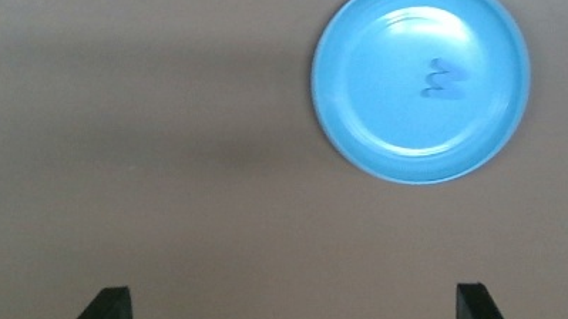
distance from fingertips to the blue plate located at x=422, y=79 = 382 mm
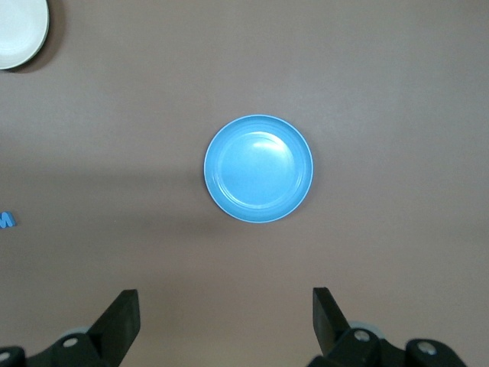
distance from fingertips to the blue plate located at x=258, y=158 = 403 mm
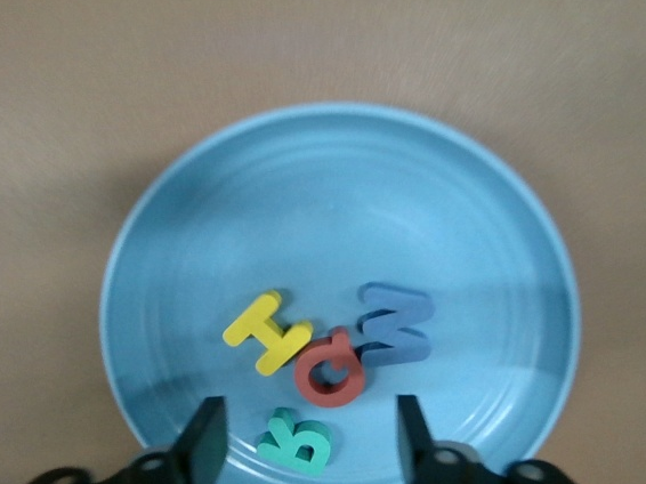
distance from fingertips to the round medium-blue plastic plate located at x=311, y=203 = 83 mm
